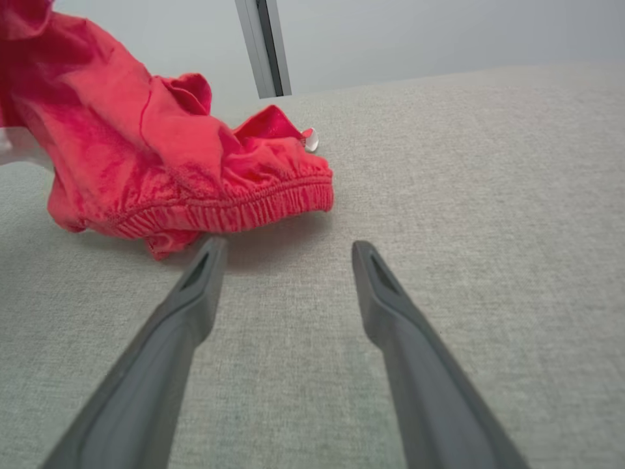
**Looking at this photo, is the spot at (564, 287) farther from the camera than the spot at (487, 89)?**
no

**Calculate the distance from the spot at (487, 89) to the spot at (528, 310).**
I get 243 mm.

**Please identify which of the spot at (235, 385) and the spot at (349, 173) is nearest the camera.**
The spot at (235, 385), I think.

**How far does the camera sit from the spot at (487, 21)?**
Roughly 563 mm.

